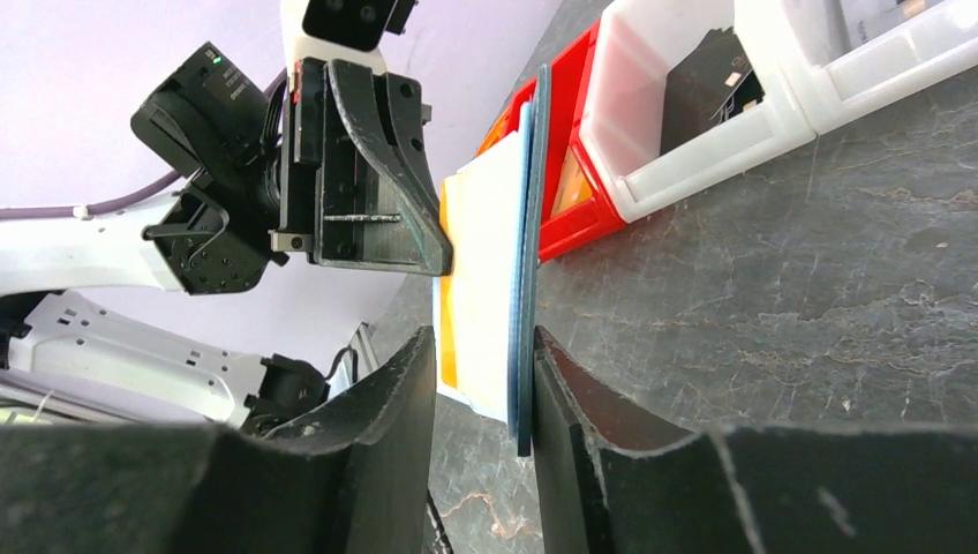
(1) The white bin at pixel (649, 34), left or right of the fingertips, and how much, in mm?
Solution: right by 130 millimeters
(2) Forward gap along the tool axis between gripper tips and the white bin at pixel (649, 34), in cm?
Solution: 31.3 centimeters
